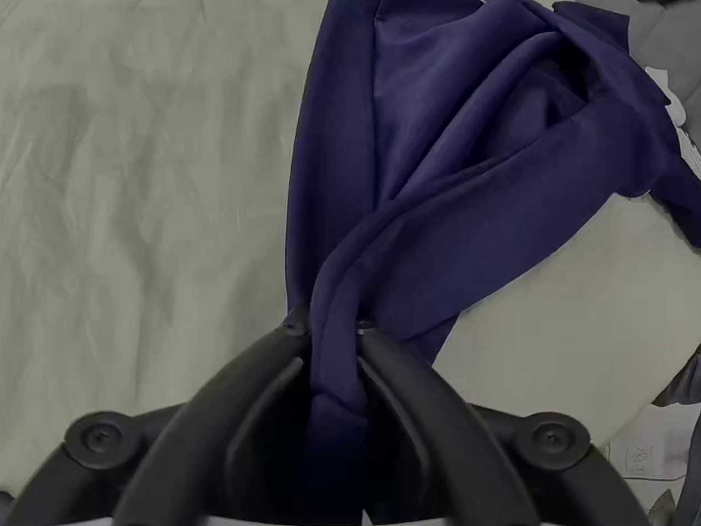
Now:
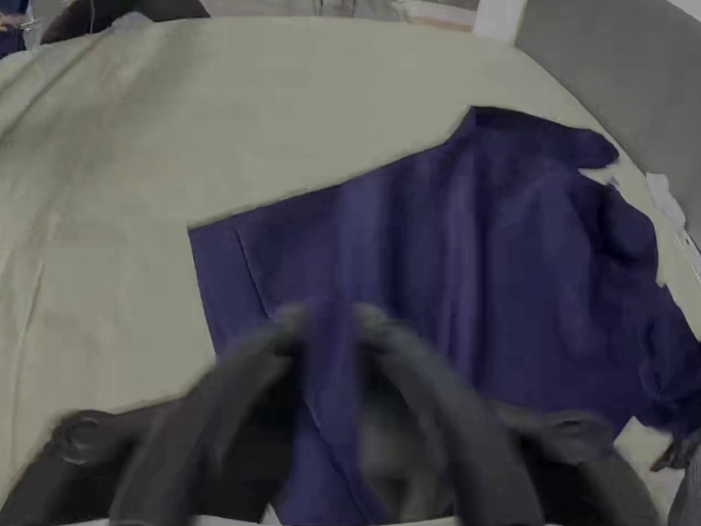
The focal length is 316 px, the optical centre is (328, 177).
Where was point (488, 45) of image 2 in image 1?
out of view
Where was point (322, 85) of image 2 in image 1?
out of view
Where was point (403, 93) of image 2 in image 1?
out of view
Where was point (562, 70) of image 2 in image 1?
out of view
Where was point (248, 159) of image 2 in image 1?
out of view
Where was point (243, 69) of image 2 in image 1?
out of view
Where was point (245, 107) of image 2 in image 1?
out of view
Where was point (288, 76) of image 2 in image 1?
out of view
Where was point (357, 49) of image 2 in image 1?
out of view
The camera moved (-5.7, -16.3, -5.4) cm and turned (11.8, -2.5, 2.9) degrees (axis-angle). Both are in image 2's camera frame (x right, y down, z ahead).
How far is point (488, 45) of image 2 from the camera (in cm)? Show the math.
Same point in image 1: out of view, so can't triangulate
Depth by eye ~ 89.0 cm
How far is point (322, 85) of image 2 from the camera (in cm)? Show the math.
Same point in image 1: out of view, so can't triangulate
Depth by eye ~ 57.5 cm
